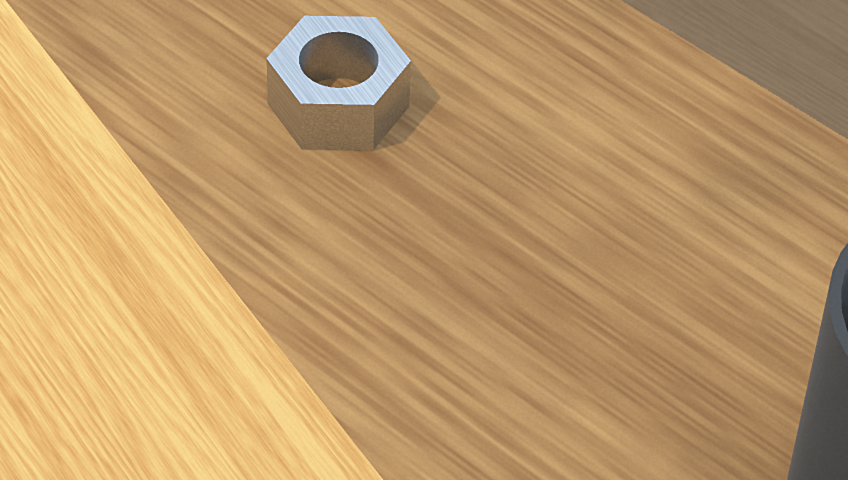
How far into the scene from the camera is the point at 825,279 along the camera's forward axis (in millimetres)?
787

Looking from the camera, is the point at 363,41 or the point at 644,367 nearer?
the point at 644,367

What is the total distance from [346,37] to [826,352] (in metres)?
0.23

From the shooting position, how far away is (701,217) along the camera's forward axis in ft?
2.63

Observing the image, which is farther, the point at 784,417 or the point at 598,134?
the point at 598,134

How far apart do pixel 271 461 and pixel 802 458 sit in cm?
15.0

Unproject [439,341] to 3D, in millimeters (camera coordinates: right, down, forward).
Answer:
(4, 29, 767)

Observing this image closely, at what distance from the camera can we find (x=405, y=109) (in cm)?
82.7

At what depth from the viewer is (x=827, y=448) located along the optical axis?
2.169 ft

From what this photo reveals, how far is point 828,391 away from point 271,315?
0.19 m

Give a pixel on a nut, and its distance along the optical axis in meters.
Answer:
[344, 59], 0.831 meters

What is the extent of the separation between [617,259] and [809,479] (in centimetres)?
13.1

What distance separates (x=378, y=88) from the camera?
806 millimetres

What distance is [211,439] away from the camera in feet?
2.43

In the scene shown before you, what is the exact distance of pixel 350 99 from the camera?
802mm

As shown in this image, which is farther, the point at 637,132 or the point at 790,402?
the point at 637,132

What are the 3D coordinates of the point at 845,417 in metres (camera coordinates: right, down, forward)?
(0.103, 0.043, 0.646)

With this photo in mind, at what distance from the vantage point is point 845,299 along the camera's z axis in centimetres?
67.1
